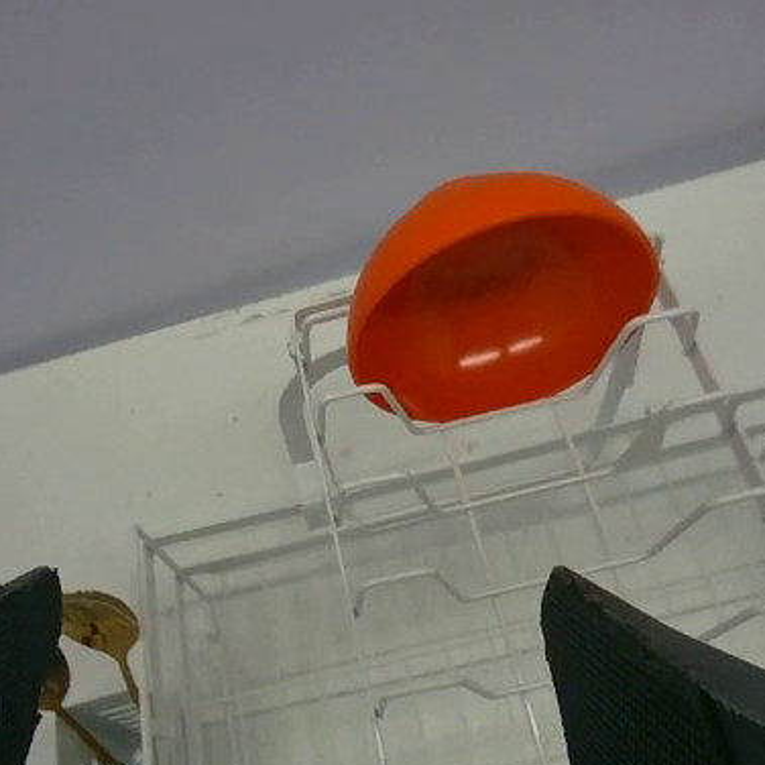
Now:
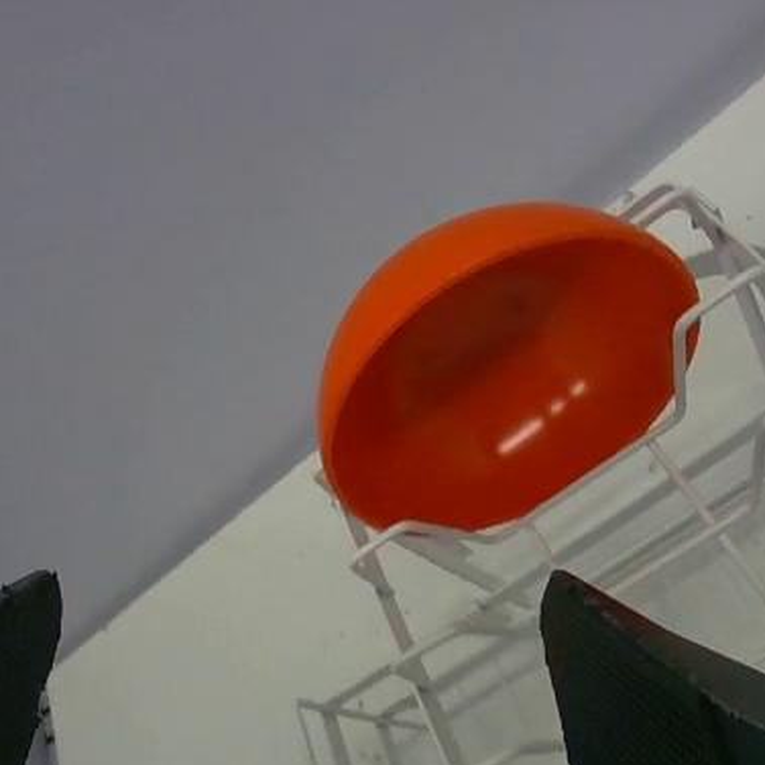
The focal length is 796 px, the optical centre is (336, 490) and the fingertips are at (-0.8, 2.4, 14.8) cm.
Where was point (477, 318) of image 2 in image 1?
[498, 255]
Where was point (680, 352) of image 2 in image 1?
[616, 345]
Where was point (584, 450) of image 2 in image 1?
[517, 389]
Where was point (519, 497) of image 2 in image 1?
[460, 405]
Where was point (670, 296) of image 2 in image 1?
[635, 298]
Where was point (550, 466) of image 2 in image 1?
[489, 391]
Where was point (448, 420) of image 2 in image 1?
[437, 324]
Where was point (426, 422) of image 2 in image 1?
[422, 318]
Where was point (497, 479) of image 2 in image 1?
[450, 384]
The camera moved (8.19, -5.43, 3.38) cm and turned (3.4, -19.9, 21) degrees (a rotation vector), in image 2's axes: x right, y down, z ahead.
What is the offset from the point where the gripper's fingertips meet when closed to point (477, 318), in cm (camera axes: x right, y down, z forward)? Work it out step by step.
In image 1: (498, 255)
Lens distortion: small
With the camera's turn undone = (498, 255) rotated by (-3.4, 19.9, -21) degrees = (704, 180)
Shift in x = 704 − 477 = 227 px
Pixels from centre = 704 − 336 = 368 px
Depth = (focal length × move right − pixels from centre × move ahead) ÷ shift = (796 × 8.19 − 368 × 3.38) ÷ 227 = (6519.24 − 1243.84) ÷ 227 = 5275.4 ÷ 227 = 23.2 cm
Right of the camera = (x − centre x) × depth ÷ focal length = (477 − 336) × 23.2 ÷ 796 = 4.1 cm
Down from the camera = (y − centre y) × depth ÷ focal length = (318 − 490) × 23.2 ÷ 796 = -5.0 cm
From the fingertips = (right, down, depth) − fingertips = (4.1, -5.0, 23.2) − (-0.8, 2.4, 14.8) = (4.9, -7.4, 8.4) cm
Between the fingers? no
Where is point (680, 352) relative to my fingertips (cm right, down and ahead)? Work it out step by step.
In image 1: (616, 345)
Lens distortion: small
With the camera's turn undone = (616, 345) rotated by (-3.4, 19.9, -21) degrees = (889, 206)
Shift in x = 889 − 680 = 209 px
Pixels from centre = 889 − 336 = 553 px
Depth = (focal length × move right − pixels from centre × move ahead) ÷ shift = (796 × 8.19 − 553 × 3.38) ÷ 209 = (6519.24 − 1869.14) ÷ 209 = 4650.1 ÷ 209 = 22.2 cm
Right of the camera = (x − centre x) × depth ÷ focal length = (680 − 336) × 22.2 ÷ 796 = 9.6 cm
Down from the camera = (y − centre y) × depth ÷ focal length = (352 − 490) × 22.2 ÷ 796 = -3.8 cm
From the fingertips = (right, down, depth) − fingertips = (9.6, -3.8, 22.2) − (-0.8, 2.4, 14.8) = (10.4, -6.2, 7.4) cm
Between the fingers? no
